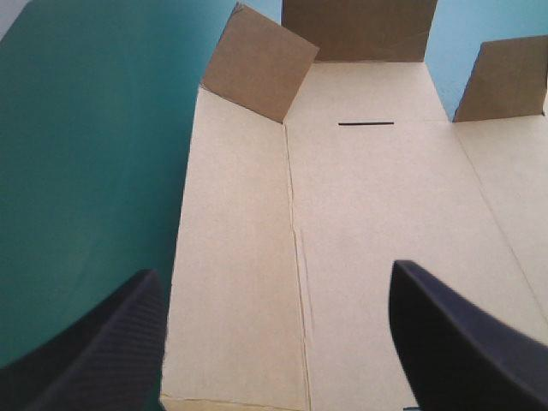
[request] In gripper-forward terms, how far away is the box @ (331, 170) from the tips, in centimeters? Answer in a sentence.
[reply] The approach-axis offset between the TCP and the box @ (331, 170) is 28.8 cm.
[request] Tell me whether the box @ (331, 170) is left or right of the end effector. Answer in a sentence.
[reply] To center on the box @ (331, 170), the arm must translate right.
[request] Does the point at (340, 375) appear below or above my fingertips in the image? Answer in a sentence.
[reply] The point at (340, 375) appears below the fingertips in the image.
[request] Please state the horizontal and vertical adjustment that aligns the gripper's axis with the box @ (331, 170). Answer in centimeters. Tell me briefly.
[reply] Shift 6.1 cm right and 6.2 cm down.
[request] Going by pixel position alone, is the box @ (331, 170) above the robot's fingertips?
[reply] Yes.
